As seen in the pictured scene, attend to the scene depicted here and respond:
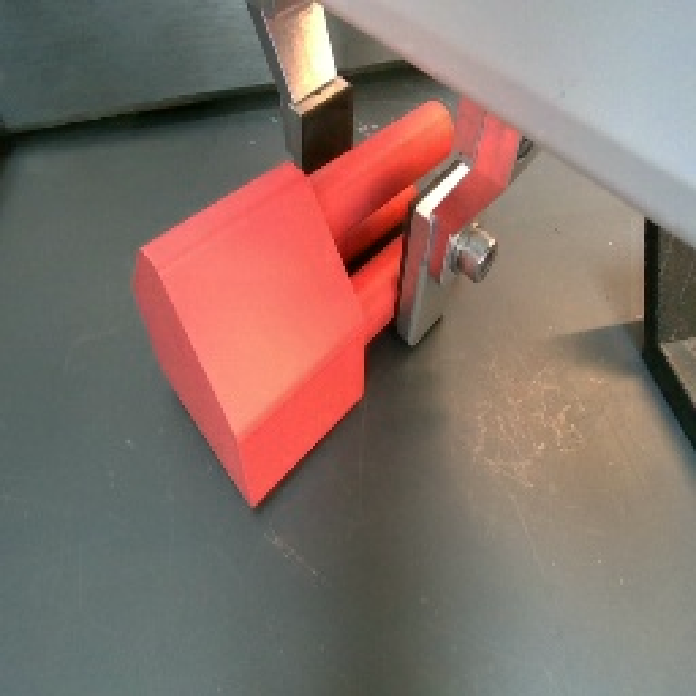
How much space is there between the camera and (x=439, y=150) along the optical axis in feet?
0.494

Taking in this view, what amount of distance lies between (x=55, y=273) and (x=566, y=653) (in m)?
0.196

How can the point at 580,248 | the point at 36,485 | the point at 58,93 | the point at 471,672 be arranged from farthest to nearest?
the point at 58,93, the point at 580,248, the point at 36,485, the point at 471,672

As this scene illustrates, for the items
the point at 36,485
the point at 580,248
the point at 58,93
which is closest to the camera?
the point at 36,485

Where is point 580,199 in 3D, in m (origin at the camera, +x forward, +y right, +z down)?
(0.172, 0.098, -0.046)

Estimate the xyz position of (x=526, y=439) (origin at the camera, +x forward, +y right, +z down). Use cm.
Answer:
(12.2, 5.4, 1.9)

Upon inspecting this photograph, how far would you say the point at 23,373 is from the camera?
0.144 m

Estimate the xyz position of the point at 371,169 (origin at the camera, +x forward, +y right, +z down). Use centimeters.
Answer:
(13.4, 1.0, -4.3)

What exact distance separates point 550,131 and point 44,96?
244 mm

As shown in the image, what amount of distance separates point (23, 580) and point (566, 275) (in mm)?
182

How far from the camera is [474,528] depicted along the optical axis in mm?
111

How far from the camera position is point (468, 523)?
0.111m

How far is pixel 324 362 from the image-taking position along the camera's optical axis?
0.376ft

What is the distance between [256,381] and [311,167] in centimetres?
7.2

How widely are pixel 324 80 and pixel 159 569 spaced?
0.409 feet

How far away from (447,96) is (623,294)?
0.388 feet

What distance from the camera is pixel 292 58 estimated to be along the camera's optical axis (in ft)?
0.444

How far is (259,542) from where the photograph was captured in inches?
4.42

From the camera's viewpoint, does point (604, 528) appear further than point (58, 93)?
No

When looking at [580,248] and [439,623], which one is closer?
[439,623]

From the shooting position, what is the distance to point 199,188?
190 mm

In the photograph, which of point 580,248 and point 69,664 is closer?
point 69,664

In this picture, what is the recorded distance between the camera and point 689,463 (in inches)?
4.55
